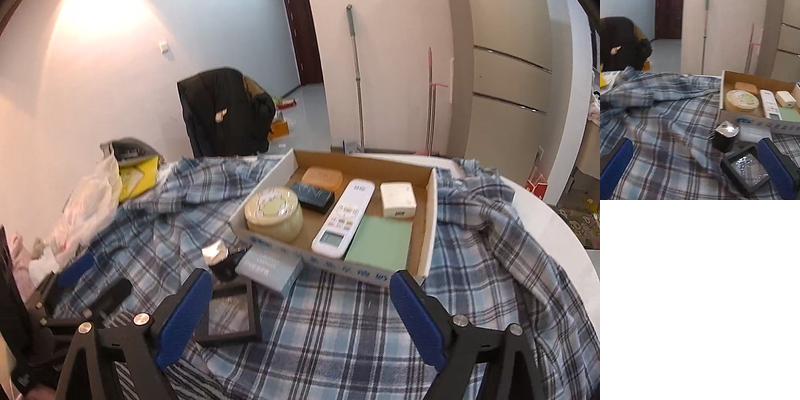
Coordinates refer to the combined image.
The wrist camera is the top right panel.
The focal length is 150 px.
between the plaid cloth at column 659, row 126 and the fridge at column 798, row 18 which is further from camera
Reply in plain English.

That's the fridge.

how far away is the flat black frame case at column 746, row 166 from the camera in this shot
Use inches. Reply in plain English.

The camera is 8in from the flat black frame case at column 746, row 166.

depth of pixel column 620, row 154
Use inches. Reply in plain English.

3in from the camera.

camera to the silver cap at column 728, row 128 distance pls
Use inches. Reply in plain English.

Roughly 9in from the viewpoint.

